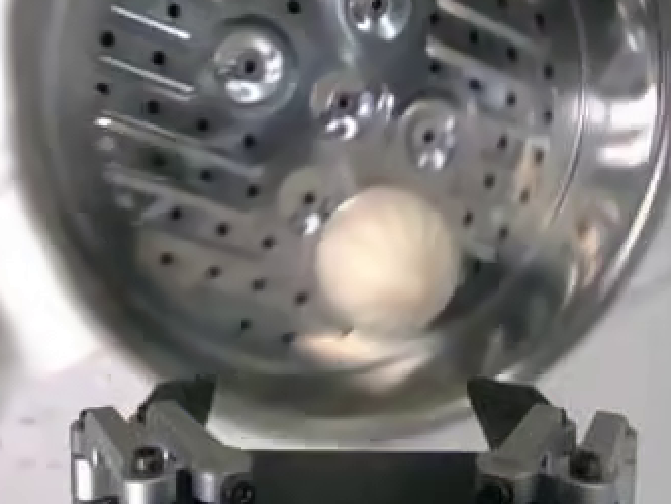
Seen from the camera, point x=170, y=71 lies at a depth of 12.4 inches.
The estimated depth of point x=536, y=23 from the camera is 14.2 inches.
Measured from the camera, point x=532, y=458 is 6.1 inches away.
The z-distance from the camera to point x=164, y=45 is 12.3 inches.
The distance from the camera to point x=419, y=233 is 12.7 inches.
